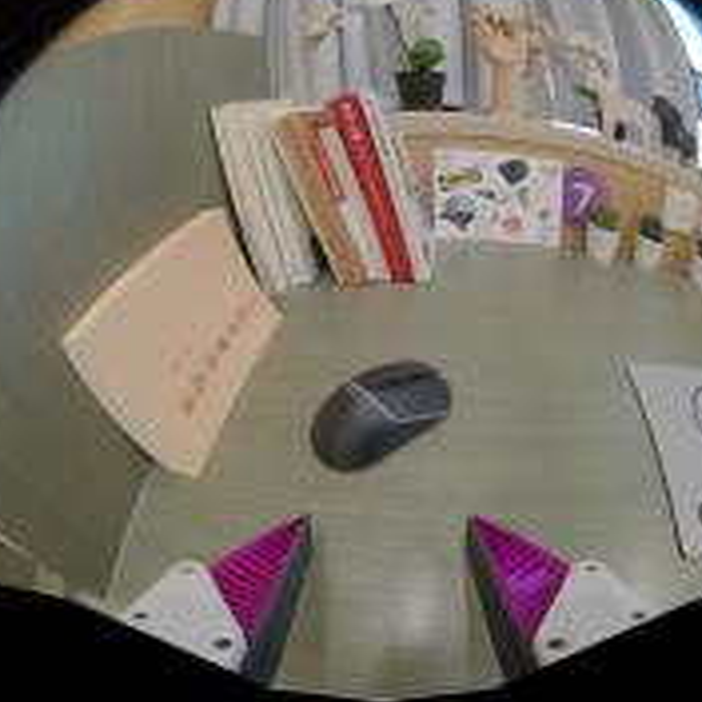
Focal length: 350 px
[request] distance camera the spot at pixel (221, 345)
(a) 21.5 inches (b) 12.0 inches (c) 6.7 inches
[reply] (b)
[request] distance camera the spot at pixel (540, 372)
(a) 32.4 inches (b) 18.8 inches (c) 10.9 inches
[reply] (c)
[request] distance camera the spot at pixel (281, 428)
(a) 10.8 inches (b) 35.0 inches (c) 62.8 inches (d) 19.4 inches
[reply] (a)
[request] distance camera the spot at pixel (209, 345)
(a) 11.5 inches (b) 19.6 inches (c) 6.8 inches
[reply] (a)
[request] distance camera the spot at pixel (189, 504)
(a) 5.4 inches (b) 3.3 inches (c) 9.0 inches
[reply] (c)
[request] distance camera the spot at pixel (333, 644)
(a) 12.4 inches (b) 1.2 inches (c) 2.6 inches (d) 5.6 inches
[reply] (d)
